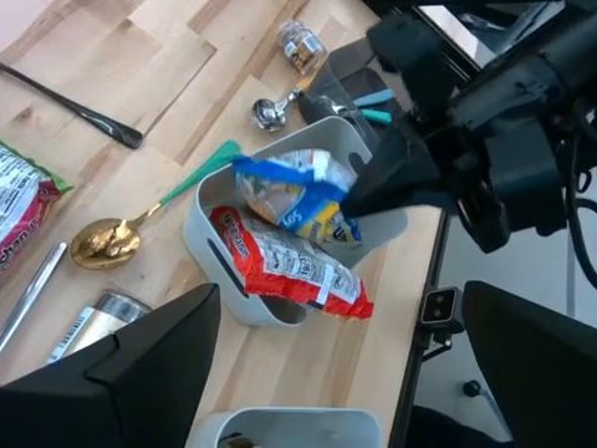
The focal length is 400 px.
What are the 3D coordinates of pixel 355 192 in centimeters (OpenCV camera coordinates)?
(4.1, -2.3, 29.2)

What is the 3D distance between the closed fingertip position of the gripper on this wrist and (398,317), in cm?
38.0

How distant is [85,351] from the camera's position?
0.07 meters

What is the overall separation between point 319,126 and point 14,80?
0.879 ft

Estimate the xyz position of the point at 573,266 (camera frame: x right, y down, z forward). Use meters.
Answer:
(1.591, 0.248, 2.276)

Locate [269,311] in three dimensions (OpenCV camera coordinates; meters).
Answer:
(-0.023, 0.068, 0.313)

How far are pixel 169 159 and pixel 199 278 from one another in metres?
0.12

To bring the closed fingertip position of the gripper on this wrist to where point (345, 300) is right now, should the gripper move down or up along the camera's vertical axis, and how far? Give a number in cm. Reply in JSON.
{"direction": "down", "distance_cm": 4.0}

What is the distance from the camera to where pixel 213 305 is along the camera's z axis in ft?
0.33

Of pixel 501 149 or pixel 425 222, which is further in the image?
pixel 425 222

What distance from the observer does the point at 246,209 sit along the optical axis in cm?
37.5

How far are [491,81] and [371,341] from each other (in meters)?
0.29

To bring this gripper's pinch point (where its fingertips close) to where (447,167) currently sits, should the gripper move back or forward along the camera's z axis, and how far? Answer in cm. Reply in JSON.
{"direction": "forward", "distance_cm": 15.8}

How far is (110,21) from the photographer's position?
1.331 ft

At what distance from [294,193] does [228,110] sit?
0.598ft

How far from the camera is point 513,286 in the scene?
1939mm

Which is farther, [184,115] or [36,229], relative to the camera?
[184,115]

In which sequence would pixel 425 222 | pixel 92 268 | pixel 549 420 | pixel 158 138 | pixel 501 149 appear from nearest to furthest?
pixel 549 420 → pixel 501 149 → pixel 92 268 → pixel 158 138 → pixel 425 222

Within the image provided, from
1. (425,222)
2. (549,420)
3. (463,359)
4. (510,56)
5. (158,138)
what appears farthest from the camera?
(463,359)

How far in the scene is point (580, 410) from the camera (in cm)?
6.6

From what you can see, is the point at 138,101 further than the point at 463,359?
No

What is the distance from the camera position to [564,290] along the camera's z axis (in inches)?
84.67

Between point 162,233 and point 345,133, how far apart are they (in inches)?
8.10

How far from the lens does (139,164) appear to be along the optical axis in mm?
374

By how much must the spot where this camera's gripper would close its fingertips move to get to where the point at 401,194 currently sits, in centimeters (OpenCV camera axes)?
(6.1, -4.1, 17.5)

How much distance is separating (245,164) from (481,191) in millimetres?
170

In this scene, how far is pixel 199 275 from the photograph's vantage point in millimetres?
367
